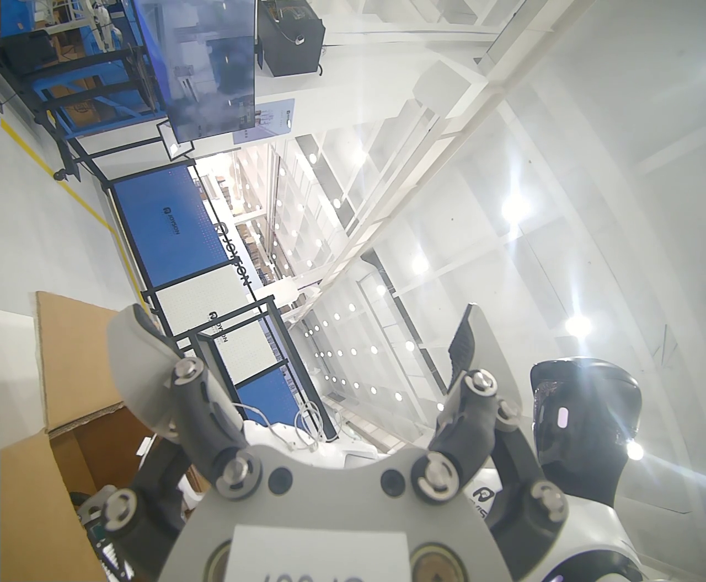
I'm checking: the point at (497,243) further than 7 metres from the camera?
nope

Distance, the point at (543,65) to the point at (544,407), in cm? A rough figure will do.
543

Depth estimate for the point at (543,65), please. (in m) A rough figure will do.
3.57

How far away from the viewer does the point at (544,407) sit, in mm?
515

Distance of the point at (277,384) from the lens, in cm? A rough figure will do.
306

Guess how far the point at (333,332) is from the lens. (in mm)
7273

